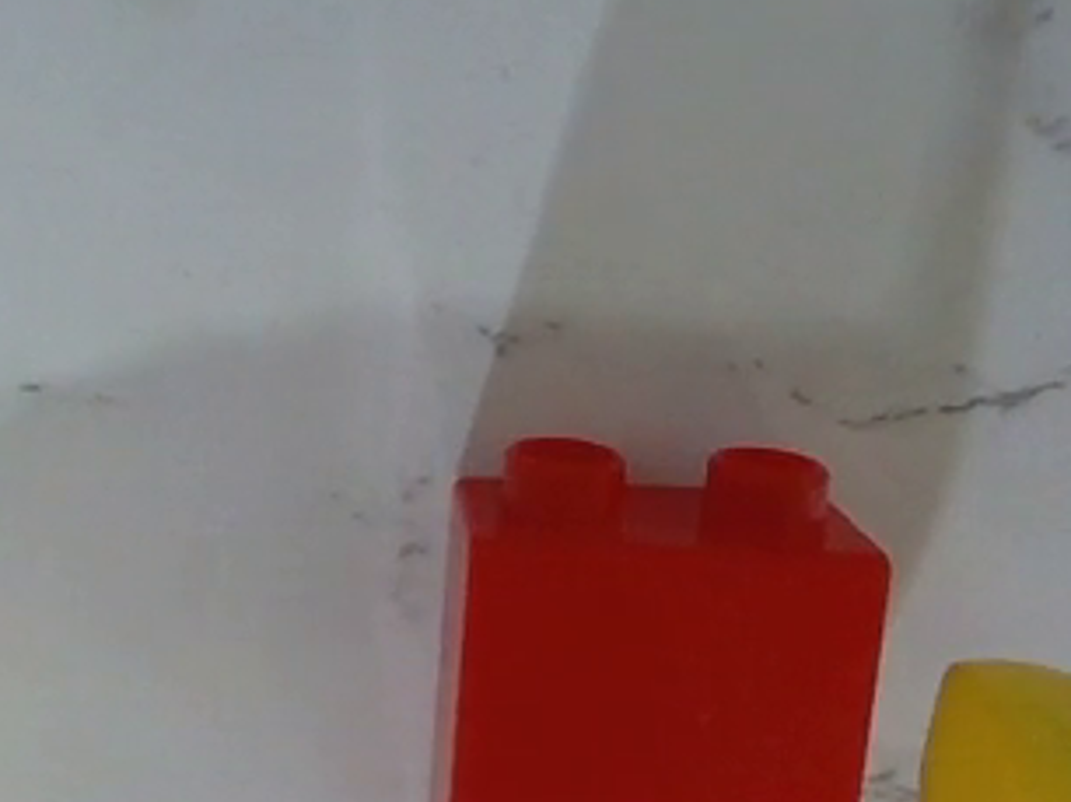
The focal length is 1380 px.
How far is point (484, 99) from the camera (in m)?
0.108
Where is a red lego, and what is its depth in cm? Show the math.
Pixel: (659, 719)
Edge pixels: (448, 720), (868, 737)
Size in the image = √((868 - 448)² + (737 - 720)²) = 420 px
Real size ≈ 3.2 cm
Distance = focal length × real size / size in the image = 1380 × 3.2 / 420 = 10.5 cm
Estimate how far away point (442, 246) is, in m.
0.110
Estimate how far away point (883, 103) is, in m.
0.110
